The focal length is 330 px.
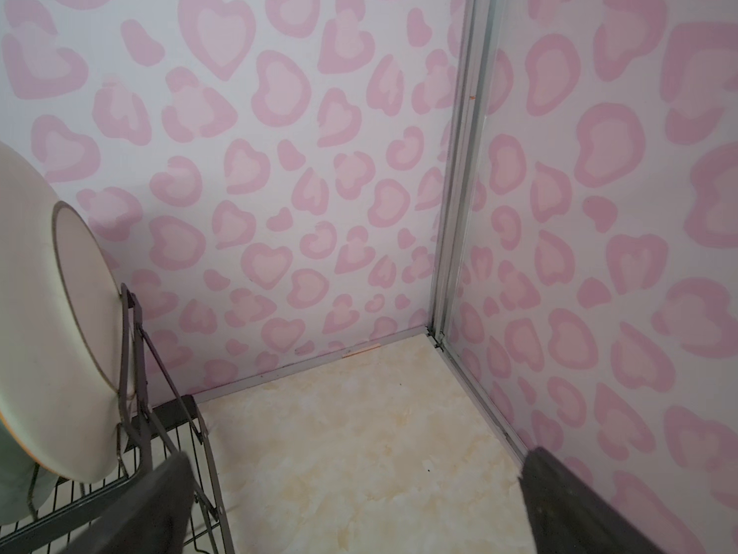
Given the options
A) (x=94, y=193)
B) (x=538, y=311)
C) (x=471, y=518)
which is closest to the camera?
(x=94, y=193)

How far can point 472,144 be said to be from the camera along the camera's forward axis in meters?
0.470

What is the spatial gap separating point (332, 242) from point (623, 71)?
366 mm

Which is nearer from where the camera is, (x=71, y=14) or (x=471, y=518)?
(x=71, y=14)

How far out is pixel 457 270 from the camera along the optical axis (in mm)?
593

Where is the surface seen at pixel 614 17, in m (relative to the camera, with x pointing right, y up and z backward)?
(0.213, 0.211, -0.301)

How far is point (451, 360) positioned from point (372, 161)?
0.389 m

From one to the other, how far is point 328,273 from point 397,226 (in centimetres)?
13.1

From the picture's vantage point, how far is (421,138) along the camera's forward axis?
0.473 metres

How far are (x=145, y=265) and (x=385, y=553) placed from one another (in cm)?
43.8

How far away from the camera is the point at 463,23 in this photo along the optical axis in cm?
41.4

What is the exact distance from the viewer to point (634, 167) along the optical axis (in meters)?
0.313

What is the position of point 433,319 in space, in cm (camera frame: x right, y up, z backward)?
(12.6, -7.8, -65.6)

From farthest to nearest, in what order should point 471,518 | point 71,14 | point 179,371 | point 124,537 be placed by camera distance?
point 179,371 → point 471,518 → point 71,14 → point 124,537

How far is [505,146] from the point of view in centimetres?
44.0

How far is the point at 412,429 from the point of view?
0.486 metres

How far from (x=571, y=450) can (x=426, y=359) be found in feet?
0.759

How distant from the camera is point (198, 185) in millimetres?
399

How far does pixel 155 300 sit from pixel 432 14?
1.617 feet

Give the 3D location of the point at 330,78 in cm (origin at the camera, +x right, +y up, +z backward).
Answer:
(-4.6, 22.0, -39.5)

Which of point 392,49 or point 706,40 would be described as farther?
point 392,49

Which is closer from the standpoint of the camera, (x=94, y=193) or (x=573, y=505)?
(x=573, y=505)

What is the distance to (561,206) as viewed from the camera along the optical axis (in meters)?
0.388
